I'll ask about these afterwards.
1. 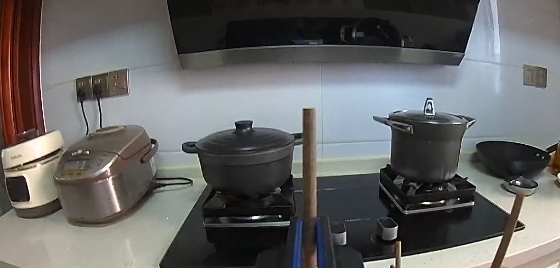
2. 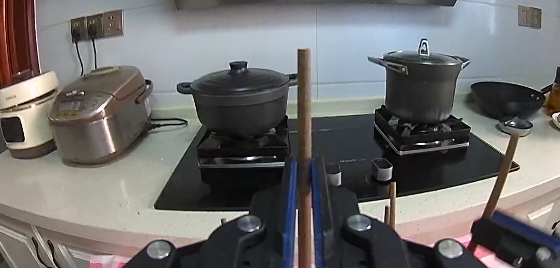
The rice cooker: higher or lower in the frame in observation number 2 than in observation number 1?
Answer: Higher
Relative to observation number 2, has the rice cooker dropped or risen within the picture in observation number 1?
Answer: Dropped
